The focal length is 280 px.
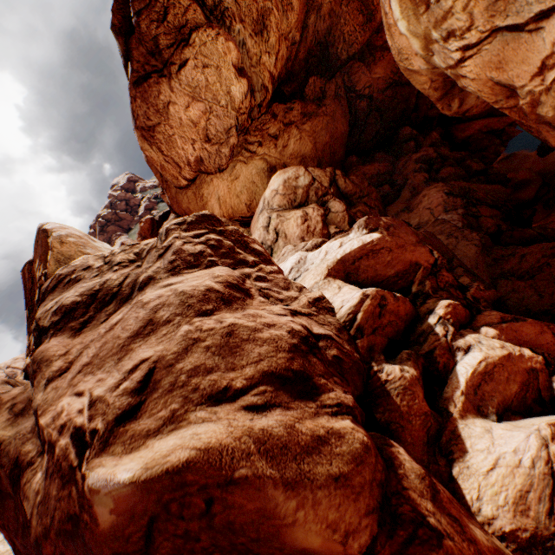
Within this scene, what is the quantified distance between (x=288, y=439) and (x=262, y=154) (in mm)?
29415

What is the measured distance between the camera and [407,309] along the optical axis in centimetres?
1173

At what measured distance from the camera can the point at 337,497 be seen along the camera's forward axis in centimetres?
596

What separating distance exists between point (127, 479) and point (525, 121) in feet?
56.5

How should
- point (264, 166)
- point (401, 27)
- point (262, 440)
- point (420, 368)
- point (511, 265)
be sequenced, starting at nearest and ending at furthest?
point (262, 440), point (420, 368), point (401, 27), point (511, 265), point (264, 166)

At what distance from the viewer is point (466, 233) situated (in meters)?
21.0

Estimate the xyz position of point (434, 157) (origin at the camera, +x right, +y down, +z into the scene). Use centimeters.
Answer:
(1757, -1348, 3116)

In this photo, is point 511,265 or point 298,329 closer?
point 298,329

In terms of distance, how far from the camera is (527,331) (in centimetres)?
1073

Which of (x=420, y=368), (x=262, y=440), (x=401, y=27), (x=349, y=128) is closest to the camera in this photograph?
(x=262, y=440)

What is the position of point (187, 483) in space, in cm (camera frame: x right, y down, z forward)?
(-181, 415, 559)

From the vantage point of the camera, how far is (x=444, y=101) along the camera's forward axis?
16.0 meters

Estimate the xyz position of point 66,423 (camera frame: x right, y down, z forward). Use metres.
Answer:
(-5.62, 3.89, 7.39)

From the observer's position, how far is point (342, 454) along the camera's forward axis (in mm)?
6449

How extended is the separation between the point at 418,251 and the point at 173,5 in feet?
84.1

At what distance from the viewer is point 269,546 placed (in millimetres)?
5871

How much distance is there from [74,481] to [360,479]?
263 inches

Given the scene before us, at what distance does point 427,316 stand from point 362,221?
5.46 m

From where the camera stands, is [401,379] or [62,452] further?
[401,379]

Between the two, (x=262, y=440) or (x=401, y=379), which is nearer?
(x=262, y=440)

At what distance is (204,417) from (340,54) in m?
33.8

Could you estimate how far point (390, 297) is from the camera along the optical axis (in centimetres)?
1120

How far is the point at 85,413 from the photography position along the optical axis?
733cm
